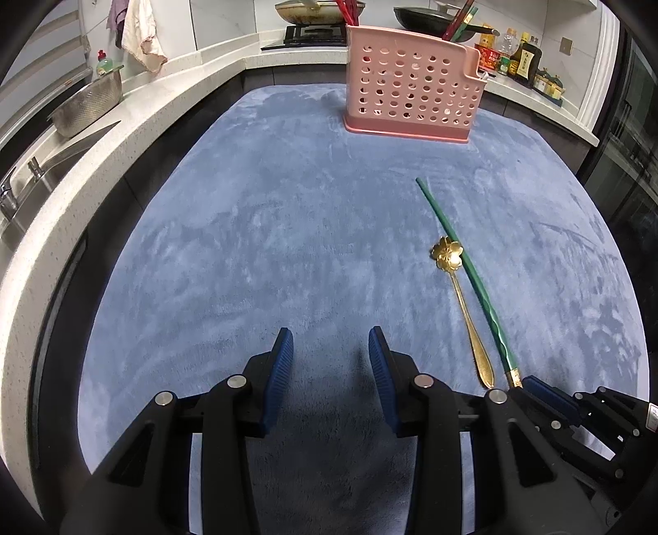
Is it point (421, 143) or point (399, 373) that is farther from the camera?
point (421, 143)

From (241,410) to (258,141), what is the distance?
0.309 meters

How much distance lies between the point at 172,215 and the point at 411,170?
259 millimetres

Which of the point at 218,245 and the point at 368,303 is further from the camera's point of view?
the point at 218,245

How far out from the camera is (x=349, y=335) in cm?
15.9

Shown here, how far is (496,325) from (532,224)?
154 mm

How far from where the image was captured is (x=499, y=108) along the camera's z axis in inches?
21.42

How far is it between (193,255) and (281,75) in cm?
63.5

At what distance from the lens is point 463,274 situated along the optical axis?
0.183 metres

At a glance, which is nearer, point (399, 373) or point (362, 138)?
point (399, 373)

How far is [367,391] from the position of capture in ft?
0.459

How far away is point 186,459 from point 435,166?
0.324 m

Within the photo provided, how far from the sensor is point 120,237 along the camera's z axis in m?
0.259

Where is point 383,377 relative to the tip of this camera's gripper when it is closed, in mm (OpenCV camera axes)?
(21, 8, -40)

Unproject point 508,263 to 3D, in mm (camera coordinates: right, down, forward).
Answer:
(163, -3, 189)

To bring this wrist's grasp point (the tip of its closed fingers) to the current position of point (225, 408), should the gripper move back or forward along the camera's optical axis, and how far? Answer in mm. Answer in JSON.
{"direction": "back", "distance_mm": 67}

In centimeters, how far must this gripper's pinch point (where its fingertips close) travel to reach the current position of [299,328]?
3.7

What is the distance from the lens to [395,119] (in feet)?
0.911

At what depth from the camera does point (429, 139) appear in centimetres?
29.6

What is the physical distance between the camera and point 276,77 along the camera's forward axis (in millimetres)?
556

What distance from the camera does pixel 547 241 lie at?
8.04 inches

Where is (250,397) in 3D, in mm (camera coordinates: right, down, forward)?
(-26, 43, 73)

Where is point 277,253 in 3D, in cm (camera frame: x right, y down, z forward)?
(-4.1, -1.1, 19.3)

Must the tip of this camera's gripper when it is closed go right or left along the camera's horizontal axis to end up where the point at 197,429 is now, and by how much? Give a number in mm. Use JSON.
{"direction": "left", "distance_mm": 45}

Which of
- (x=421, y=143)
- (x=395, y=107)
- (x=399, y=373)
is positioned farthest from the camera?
(x=421, y=143)

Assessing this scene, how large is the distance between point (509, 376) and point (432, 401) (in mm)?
125

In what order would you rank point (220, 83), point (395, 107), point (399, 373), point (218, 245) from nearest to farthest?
1. point (399, 373)
2. point (218, 245)
3. point (395, 107)
4. point (220, 83)
